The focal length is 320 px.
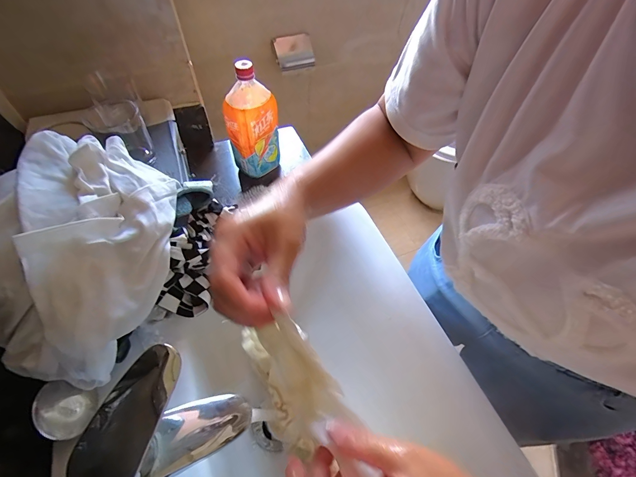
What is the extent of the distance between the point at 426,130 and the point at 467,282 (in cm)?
15.0

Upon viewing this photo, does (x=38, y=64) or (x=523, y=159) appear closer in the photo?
(x=523, y=159)

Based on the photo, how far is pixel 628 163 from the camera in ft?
0.59

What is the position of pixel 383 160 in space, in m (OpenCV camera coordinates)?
(0.072, -0.085, 0.346)

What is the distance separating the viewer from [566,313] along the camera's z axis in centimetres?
21.5

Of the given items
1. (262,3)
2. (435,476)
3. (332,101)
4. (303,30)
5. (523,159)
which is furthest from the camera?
(332,101)

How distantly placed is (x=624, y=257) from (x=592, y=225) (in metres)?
0.02

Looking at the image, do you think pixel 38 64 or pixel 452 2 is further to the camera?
pixel 38 64

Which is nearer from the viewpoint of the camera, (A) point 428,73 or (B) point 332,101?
(A) point 428,73

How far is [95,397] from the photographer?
0.34 metres

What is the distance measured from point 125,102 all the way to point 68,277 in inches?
17.00

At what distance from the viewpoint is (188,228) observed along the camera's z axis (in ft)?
1.35

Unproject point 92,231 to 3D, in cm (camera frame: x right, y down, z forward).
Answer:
(-20.4, -0.6, 28.5)

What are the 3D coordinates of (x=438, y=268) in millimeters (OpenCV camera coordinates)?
(178, 44, 465)

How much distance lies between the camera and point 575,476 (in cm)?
90.5

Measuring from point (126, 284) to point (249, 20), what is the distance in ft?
3.23

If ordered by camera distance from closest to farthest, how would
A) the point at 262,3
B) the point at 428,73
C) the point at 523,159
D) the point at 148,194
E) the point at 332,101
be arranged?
the point at 523,159, the point at 428,73, the point at 148,194, the point at 262,3, the point at 332,101

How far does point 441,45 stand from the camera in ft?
0.81

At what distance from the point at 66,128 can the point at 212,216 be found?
0.42 m

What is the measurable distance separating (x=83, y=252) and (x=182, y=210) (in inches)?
5.03

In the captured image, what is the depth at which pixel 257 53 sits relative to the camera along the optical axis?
106.0cm

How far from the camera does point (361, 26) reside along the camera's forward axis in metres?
1.26

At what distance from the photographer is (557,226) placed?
0.670 ft
